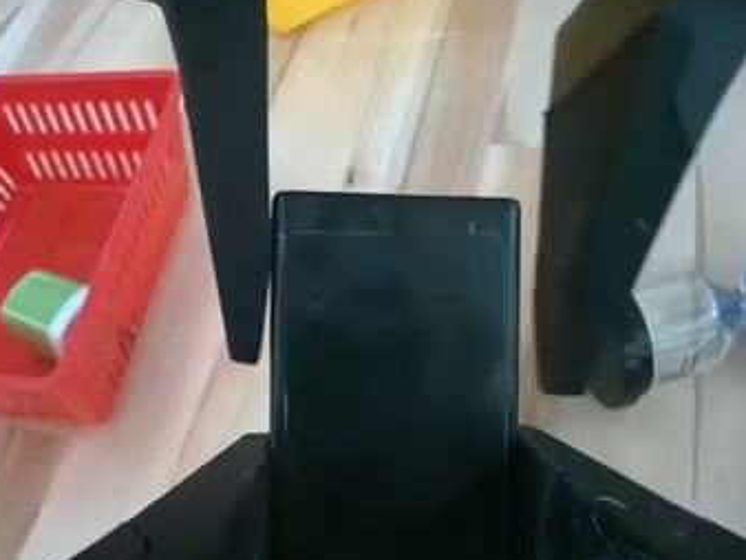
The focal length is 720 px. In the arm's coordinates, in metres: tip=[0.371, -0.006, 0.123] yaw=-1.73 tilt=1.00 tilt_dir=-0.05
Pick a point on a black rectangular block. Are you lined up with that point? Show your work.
Black rectangular block: pixel (391, 375)
Where the gripper would land, going straight down: (395, 464)
Error right in the image ≈ 0.001 m
Error up in the image ≈ 0.003 m
Image right, in the arm's axes = (cos(yaw), sin(yaw)) = (cos(-1.73), sin(-1.73)) = (-0.159, -0.987)
Image up, in the arm's axes = (-sin(yaw), cos(yaw)) = (0.987, -0.159)
Move = error right × image right + error up × image up = 0.001 × (-0.159, -0.987) + 0.003 × (0.987, -0.159) = (0.003, -0.001) m
New position = tip + move = (0.371, -0.006) + (0.003, -0.001) = (0.374, -0.007) m
Distance to move = √(0.003² + (-0.001)²) = 0.003 m
Lined up (within 0.02 m)? 0.003 < 0.02, so yes
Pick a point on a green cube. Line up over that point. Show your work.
Green cube: pixel (43, 311)
Where the gripper would land, going straight down: (395, 464)
Error right in the image ≈ -0.136 m
Error up in the image ≈ 0.120 m
Image right, in the arm's axes = (cos(yaw), sin(yaw)) = (cos(-1.73), sin(-1.73)) = (-0.159, -0.987)
Image up, in the arm's axes = (-sin(yaw), cos(yaw)) = (0.987, -0.159)
Move = error right × image right + error up × image up = -0.136 × (-0.159, -0.987) + 0.120 × (0.987, -0.159) = (0.140, 0.115) m
New position = tip + move = (0.371, -0.006) + (0.140, 0.115) = (0.511, 0.109) m
Distance to move = √(0.140² + 0.115²) = 0.181 m
Lined up to begin with (within 0.02 m)? 0.181 ≥ 0.02, so no
